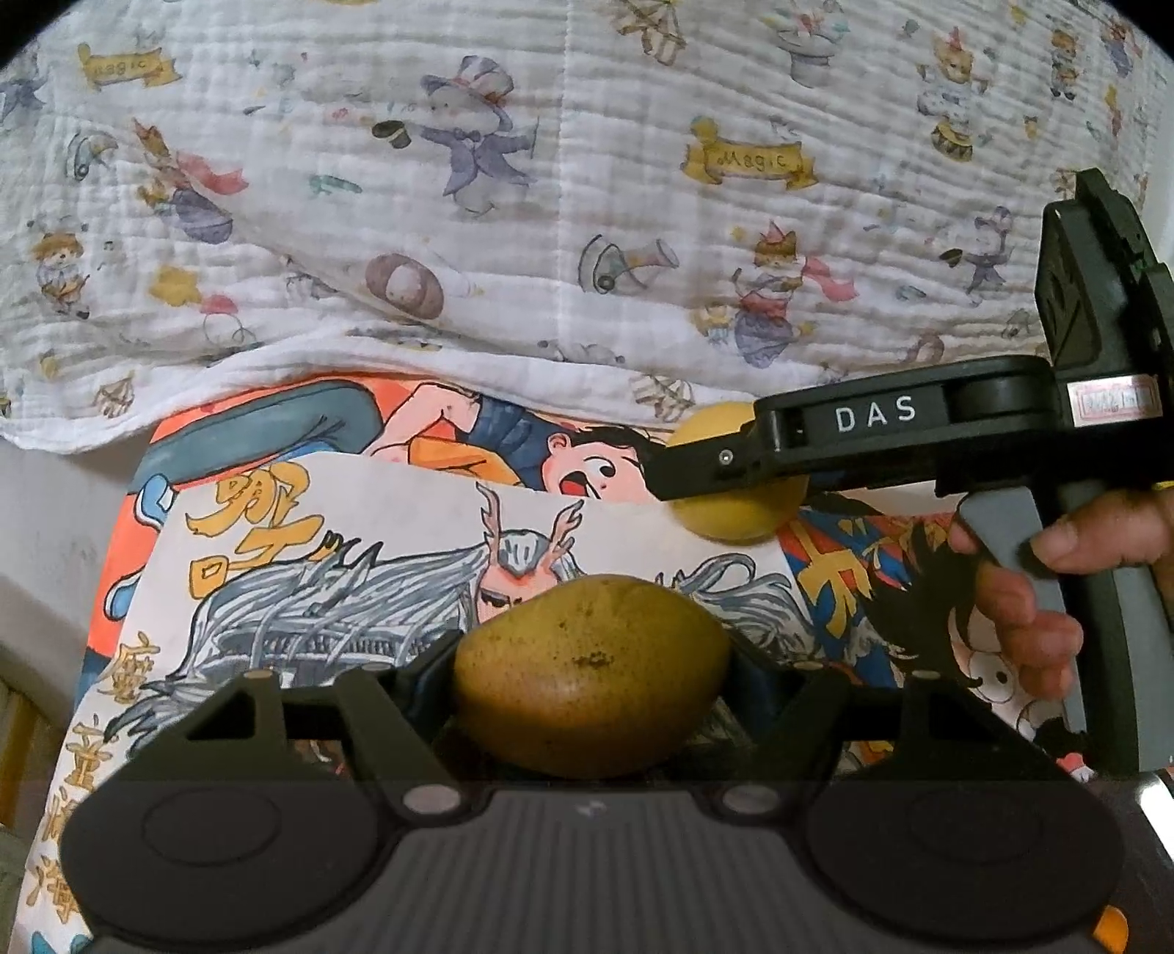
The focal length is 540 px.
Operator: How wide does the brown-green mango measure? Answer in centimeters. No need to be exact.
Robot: Around 6 cm across.
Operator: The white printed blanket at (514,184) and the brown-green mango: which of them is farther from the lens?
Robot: The more distant is the white printed blanket.
